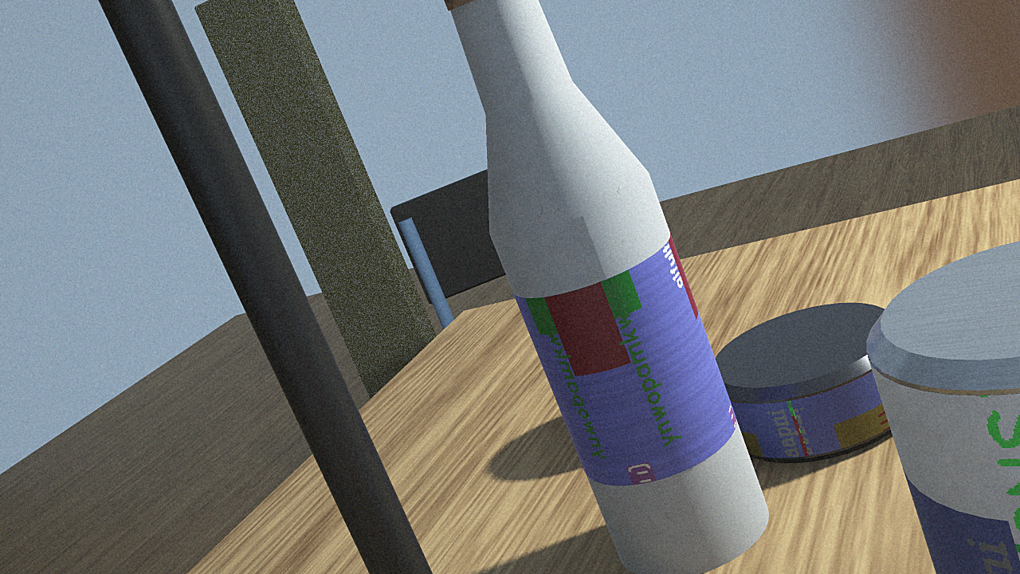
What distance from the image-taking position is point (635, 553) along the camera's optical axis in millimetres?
390

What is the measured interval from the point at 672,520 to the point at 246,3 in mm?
3021

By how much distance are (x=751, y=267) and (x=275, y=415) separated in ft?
11.930

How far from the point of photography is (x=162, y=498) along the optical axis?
12.105ft

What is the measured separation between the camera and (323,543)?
0.529 metres

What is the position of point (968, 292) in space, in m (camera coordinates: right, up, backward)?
(0.095, -0.001, -0.219)

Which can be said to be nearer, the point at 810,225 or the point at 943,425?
the point at 943,425

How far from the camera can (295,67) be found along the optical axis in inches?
124.08

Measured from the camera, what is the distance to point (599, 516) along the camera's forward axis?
449 millimetres

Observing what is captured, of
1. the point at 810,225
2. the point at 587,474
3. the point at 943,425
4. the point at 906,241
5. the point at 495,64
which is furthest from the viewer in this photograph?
the point at 810,225

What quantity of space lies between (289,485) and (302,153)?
2739mm

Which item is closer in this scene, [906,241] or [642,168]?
[642,168]

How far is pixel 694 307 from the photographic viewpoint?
378 millimetres

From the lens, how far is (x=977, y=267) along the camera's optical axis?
0.229 meters

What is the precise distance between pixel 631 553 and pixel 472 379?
297 millimetres

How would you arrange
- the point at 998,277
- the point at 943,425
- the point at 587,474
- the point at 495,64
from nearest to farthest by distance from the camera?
the point at 943,425 → the point at 998,277 → the point at 495,64 → the point at 587,474

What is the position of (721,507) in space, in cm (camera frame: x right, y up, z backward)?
(7.5, -7.8, -37.8)

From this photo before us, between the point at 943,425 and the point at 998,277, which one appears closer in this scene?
the point at 943,425

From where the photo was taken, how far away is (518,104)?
0.352m

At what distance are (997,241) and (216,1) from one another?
296.0cm

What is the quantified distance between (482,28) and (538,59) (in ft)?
0.068

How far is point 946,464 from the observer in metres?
0.202

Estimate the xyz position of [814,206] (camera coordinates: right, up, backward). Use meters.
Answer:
(1.150, 0.303, -4.023)
